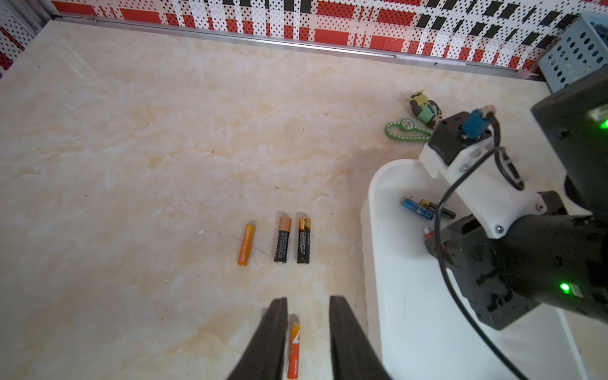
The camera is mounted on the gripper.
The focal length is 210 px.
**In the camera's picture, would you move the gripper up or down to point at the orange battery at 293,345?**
down

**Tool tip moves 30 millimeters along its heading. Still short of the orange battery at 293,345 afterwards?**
Yes

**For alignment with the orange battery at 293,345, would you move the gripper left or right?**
left

